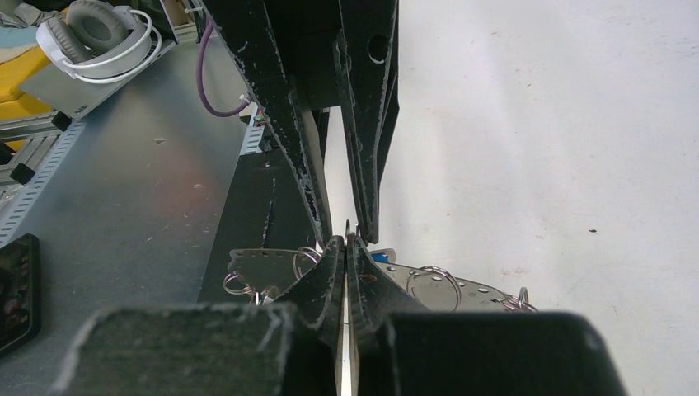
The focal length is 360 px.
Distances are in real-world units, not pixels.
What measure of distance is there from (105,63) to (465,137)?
628 mm

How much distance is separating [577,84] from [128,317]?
21.37 inches

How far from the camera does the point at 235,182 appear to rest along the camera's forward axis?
473 mm

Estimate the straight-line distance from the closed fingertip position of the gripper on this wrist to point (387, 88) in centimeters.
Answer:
6.5

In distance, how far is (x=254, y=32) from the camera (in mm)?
120

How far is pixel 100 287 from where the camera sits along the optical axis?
421 mm

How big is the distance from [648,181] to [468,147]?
0.587 feet

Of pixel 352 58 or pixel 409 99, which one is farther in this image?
pixel 409 99

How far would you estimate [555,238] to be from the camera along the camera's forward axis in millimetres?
340

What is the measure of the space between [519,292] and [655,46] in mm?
402

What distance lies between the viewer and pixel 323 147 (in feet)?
1.56

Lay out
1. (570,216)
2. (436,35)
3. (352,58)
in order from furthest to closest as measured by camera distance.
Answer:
(436,35)
(570,216)
(352,58)

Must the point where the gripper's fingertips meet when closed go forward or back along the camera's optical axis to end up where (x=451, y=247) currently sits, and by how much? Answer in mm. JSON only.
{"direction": "forward", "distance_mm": 207}

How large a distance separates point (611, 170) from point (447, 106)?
0.661ft

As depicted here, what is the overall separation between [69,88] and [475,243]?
2.559 feet

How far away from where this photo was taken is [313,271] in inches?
3.97

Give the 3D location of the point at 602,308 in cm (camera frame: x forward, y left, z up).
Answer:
(29.6, -21.2, -9.1)

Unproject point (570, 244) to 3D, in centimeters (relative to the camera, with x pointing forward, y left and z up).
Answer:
(33.3, -20.8, -4.1)

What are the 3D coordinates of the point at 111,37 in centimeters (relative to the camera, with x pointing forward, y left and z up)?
(71.1, 48.2, 33.0)

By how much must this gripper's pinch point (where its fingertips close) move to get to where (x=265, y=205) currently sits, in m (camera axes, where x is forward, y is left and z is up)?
(0.290, 0.104, 0.012)

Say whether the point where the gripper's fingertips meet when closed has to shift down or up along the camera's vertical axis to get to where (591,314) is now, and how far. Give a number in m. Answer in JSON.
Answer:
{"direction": "down", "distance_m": 0.077}

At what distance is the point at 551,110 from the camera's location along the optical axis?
43.3cm

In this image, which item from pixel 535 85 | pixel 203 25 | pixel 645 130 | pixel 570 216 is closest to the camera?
pixel 570 216

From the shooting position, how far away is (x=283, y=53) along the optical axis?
0.13m

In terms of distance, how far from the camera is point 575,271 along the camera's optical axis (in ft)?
1.05

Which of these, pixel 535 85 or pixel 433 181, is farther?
pixel 535 85

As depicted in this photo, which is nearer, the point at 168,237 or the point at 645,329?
the point at 645,329
